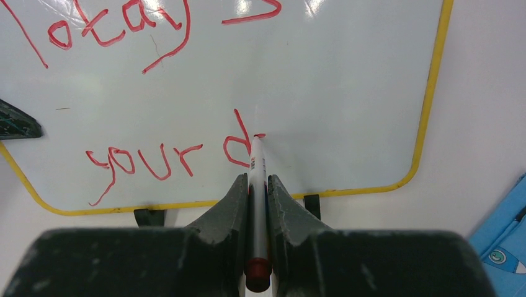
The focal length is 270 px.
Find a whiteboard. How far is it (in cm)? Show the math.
Pixel: (150, 80)
Edges: (17, 107), (430, 107)
Span in the image = 430 − 17 = 413 px
Real span ≈ 33.0 cm
Distance = focal length × real span ÷ span in the image = 270 × 33.0 ÷ 413 = 21.6 cm
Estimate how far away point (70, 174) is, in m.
0.246
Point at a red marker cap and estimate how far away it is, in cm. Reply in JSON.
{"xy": [258, 269], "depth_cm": 8.4}
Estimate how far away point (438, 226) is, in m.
0.244
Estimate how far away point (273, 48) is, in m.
0.189
